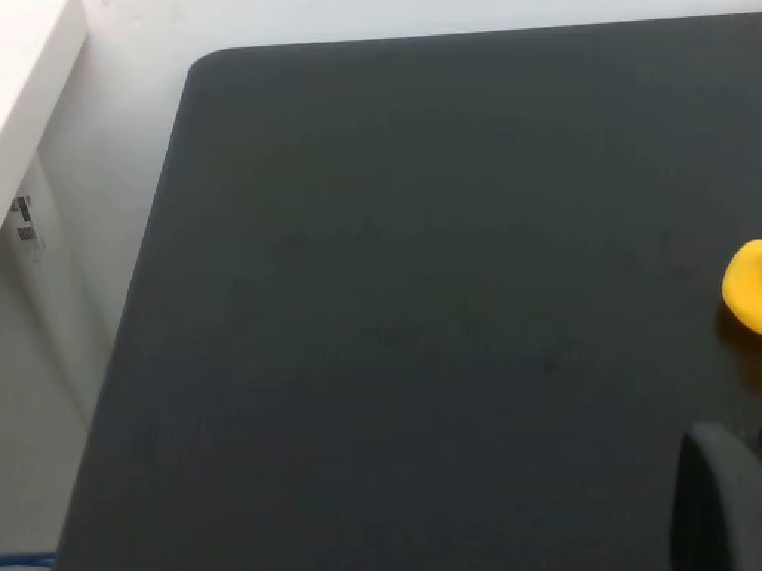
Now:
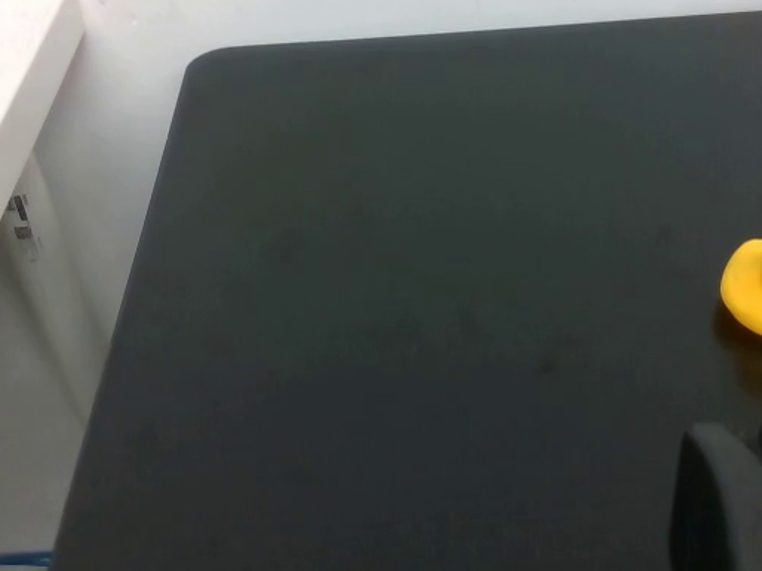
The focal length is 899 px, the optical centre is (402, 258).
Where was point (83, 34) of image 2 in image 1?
[87, 36]
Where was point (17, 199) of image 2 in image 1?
[20, 200]
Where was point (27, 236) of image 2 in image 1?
[30, 237]
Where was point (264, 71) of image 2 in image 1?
[267, 73]
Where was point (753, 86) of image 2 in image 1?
[755, 87]
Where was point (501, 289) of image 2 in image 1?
[503, 290]
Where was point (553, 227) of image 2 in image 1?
[555, 228]
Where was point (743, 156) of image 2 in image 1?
[745, 157]
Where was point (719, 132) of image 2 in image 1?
[721, 133]
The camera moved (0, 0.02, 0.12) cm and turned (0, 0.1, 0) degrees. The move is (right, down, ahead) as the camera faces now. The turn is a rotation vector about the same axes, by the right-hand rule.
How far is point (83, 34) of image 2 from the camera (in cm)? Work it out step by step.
Match in image 1: (87, 36)
Lens distortion: small
Without the rotation = (87, 36) rotated by (0, -0.1, 0) degrees = (85, 36)
Shift in x = 85 − 83 = 2 px, too small to triangulate
Depth ≈ 66.0 cm
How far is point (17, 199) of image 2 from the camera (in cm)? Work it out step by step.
Match in image 1: (20, 200)
Lens distortion: small
Without the rotation = (20, 200) rotated by (0, -0.1, 0) degrees = (18, 200)
Shift in x = 18 − 17 = 1 px, too small to triangulate
Depth ≈ 63.8 cm
